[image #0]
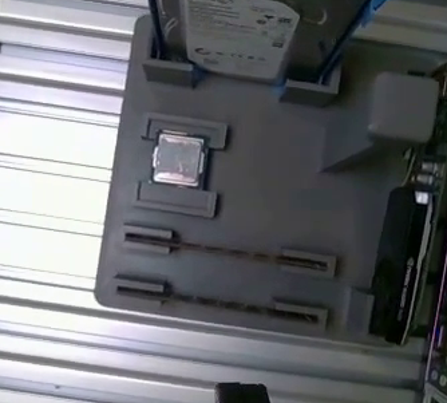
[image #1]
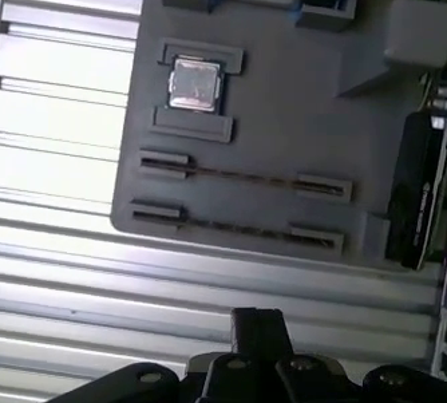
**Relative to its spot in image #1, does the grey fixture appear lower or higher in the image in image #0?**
Lower

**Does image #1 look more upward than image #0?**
No

